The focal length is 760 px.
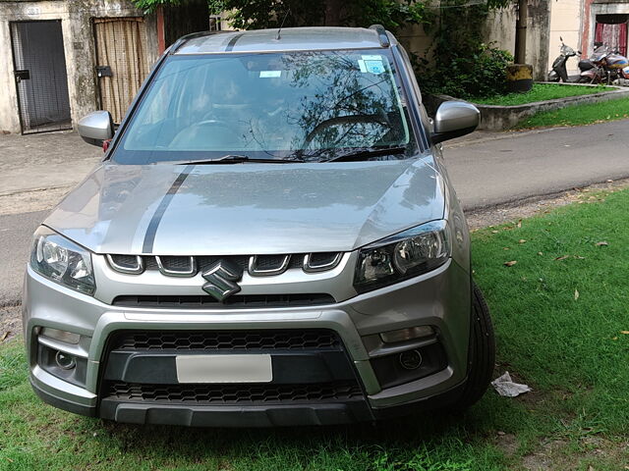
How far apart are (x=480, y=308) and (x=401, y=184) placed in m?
0.69

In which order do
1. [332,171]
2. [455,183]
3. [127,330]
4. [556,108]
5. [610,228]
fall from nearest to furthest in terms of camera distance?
1. [127,330]
2. [332,171]
3. [610,228]
4. [455,183]
5. [556,108]

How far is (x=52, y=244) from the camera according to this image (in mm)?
3049

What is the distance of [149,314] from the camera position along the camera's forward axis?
278 cm

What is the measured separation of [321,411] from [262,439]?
24.4 inches

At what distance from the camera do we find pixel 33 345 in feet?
10.1

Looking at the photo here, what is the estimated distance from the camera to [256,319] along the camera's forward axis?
107 inches

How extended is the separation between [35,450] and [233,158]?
1.62m

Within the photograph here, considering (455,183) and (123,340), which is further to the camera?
(455,183)

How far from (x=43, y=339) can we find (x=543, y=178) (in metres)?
7.53

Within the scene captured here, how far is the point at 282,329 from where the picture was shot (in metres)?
2.74

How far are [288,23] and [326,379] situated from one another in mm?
13606

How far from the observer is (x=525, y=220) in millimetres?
7227

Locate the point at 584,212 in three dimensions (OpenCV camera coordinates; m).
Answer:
(2.58, -0.22, 7.24)

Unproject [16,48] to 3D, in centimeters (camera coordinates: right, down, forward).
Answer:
(-609, -382, 1545)

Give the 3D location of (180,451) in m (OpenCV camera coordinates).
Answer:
(-0.59, 0.95, 3.33)

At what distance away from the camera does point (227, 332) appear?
279cm

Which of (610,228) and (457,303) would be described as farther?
(610,228)

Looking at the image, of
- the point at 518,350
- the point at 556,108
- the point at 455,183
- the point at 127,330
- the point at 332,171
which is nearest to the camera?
the point at 127,330

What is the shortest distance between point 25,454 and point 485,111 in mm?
12587

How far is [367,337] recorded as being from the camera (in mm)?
2781

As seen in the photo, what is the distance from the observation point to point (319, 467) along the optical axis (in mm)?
3135
